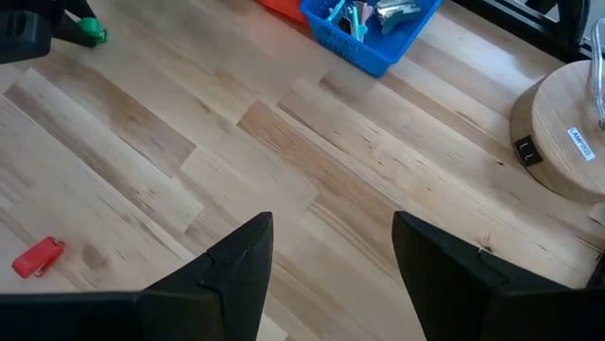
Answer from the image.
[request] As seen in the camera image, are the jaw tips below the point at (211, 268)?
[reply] no
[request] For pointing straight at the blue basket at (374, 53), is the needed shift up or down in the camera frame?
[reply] up
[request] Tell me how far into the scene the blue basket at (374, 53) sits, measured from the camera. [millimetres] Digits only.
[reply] 289
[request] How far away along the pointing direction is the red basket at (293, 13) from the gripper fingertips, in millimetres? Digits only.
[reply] 284
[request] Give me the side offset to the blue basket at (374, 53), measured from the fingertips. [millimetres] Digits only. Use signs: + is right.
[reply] +52
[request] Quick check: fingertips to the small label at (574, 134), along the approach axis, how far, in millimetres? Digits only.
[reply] 187
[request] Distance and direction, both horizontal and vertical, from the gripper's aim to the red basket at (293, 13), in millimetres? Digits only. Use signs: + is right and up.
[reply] (-28, +99)
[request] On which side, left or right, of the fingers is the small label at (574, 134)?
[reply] right
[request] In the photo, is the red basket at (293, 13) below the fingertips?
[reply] no
